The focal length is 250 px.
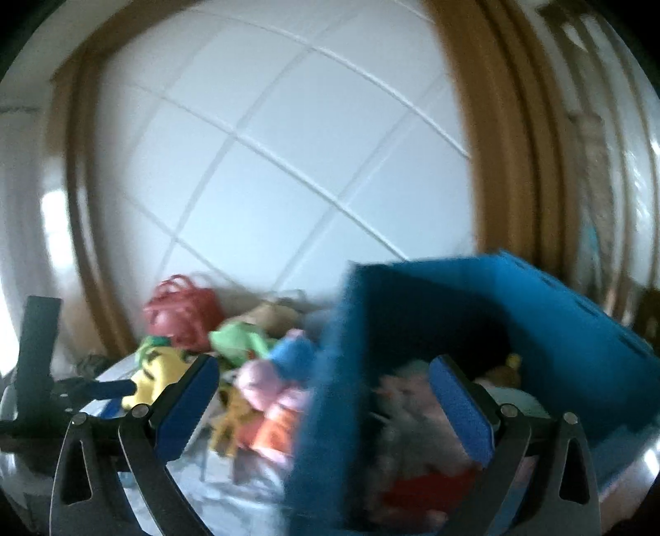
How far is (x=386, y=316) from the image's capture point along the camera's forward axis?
61.8 cm

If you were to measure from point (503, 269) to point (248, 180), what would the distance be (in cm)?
77.7

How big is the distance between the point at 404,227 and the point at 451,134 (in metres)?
0.373

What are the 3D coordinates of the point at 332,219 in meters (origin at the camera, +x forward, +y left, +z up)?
(0.780, -0.025, 0.196)

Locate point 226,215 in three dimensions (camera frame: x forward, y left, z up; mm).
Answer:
(787, 328, 222)

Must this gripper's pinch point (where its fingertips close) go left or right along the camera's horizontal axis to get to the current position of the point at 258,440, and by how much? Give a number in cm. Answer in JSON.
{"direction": "left", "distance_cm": 13.2}

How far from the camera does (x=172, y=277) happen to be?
79.1 centimetres

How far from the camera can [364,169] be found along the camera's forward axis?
2.376 feet

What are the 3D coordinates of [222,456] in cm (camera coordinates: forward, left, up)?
(40.4, 21.2, -36.3)

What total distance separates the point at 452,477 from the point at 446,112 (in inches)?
36.74

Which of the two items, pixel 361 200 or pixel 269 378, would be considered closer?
pixel 269 378

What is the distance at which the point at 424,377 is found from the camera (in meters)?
0.491

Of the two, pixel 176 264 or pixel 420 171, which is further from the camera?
pixel 176 264

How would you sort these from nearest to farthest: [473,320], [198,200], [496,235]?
[473,320], [496,235], [198,200]

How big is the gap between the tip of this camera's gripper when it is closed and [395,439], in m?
0.251

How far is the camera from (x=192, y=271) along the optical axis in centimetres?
85.5

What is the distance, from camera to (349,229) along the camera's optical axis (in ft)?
2.579

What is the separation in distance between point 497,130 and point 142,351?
1.219m

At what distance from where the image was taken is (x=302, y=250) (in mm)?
815

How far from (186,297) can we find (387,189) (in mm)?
736

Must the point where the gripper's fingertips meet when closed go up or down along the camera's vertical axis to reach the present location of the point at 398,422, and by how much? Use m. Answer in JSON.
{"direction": "down", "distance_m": 0.210}

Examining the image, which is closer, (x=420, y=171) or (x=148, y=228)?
(x=420, y=171)

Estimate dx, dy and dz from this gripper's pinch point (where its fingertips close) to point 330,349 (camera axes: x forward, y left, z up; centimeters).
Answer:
(14.6, -0.5, -3.8)

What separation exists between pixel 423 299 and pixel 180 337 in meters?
0.768

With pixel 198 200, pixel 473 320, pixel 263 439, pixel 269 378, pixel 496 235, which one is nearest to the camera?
pixel 263 439

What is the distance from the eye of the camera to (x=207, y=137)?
0.701m

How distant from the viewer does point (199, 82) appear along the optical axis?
62.6cm
